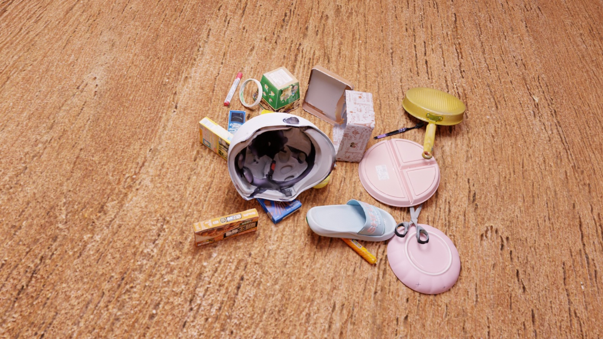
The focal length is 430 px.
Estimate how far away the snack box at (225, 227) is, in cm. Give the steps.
Endpoints: (194, 235), (258, 219)
True span ~ 15.9 cm
Span in the image = sqrt((258 - 194)**2 + (235 - 219)**2) = 66 px
Depth = focal length * true span / span in the image = 430 * 15.9 / 66 = 103.6 cm
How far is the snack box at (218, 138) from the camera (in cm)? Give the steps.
Endpoints: (204, 117), (226, 159)
True span ~ 12.9 cm
Span in the image = sqrt((226 - 204)**2 + (159 - 117)**2) = 47 px
Depth = focal length * true span / span in the image = 430 * 12.9 / 47 = 118.0 cm
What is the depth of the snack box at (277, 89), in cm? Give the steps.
Endpoints: (280, 66), (280, 112)
True span ~ 13.8 cm
Span in the image = 112 - 66 = 46 px
Depth = focal length * true span / span in the image = 430 * 13.8 / 46 = 129.0 cm
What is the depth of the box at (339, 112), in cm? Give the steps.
Endpoints: (338, 75), (338, 160)
True span ~ 24.4 cm
Span in the image = 160 - 75 = 85 px
Depth = focal length * true span / span in the image = 430 * 24.4 / 85 = 123.4 cm
